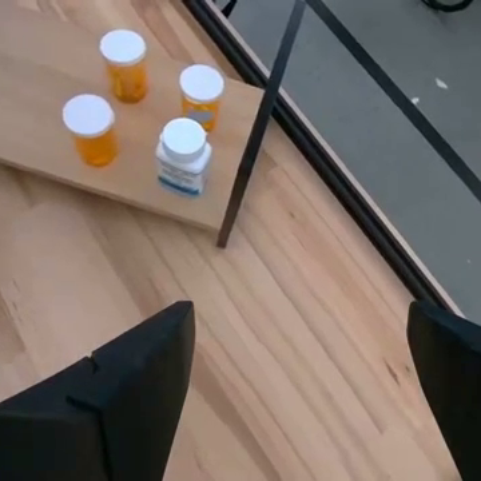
Turned upside down, would this picture show the white bottle at column 183, row 151 on the gripper's left? Answer: no
Would shoving the orange bottle at column 88, row 112 rightward bring it closer to the middle of the picture? Answer: yes
